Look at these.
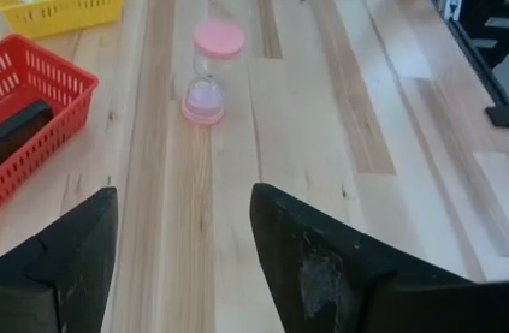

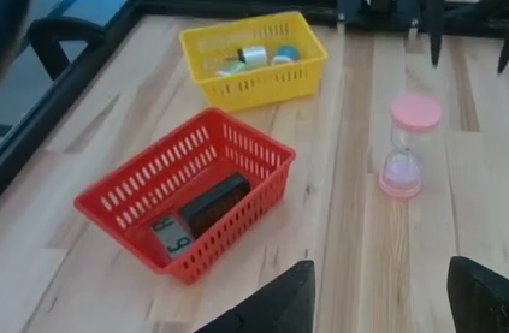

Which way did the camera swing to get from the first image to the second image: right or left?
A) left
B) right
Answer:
A
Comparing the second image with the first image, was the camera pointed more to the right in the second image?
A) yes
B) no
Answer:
B
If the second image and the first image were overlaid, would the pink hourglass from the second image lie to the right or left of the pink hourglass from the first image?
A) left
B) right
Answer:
B
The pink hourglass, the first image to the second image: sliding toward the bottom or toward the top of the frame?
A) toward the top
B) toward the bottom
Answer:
B
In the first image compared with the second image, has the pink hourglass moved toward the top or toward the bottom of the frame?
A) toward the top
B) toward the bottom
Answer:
A
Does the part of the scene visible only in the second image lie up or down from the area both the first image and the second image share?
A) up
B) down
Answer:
A
